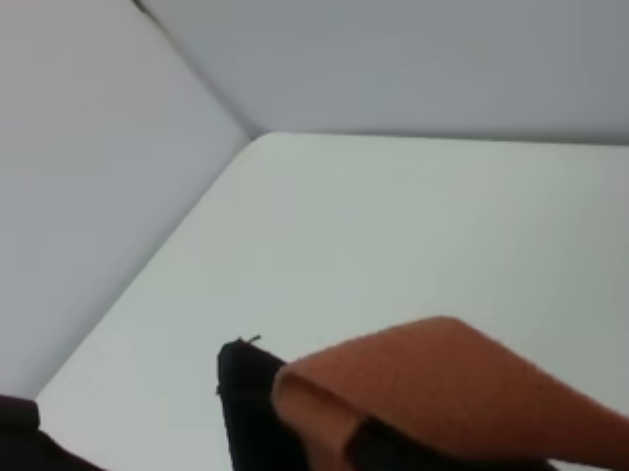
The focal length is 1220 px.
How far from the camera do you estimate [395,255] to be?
0.653 metres

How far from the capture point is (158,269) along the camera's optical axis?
2.679ft

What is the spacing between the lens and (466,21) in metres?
0.599

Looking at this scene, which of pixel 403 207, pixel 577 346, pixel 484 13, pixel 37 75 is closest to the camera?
pixel 577 346

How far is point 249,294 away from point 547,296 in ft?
0.732

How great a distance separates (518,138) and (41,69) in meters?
0.323

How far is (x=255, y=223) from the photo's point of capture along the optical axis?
77.6 cm

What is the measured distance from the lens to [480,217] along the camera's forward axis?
2.059 ft

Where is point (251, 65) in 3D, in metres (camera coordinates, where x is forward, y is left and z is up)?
(0.794, 0.040, 0.109)

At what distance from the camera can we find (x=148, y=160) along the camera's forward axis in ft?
2.805

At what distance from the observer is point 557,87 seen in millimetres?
599

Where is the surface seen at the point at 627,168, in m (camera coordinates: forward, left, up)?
(0.579, -0.149, 0.032)

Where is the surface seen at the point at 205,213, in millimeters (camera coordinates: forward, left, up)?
(833, 74, 15)

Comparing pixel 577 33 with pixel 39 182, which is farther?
pixel 39 182

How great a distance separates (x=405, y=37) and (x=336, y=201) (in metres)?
0.123

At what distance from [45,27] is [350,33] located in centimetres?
22.8

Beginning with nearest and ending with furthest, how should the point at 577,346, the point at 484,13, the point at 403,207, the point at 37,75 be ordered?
1. the point at 577,346
2. the point at 484,13
3. the point at 403,207
4. the point at 37,75

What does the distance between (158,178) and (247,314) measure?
189 mm

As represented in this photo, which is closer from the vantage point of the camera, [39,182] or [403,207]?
[403,207]

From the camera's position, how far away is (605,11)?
0.526 m

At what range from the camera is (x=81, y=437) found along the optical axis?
727 millimetres

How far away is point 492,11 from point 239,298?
9.46 inches
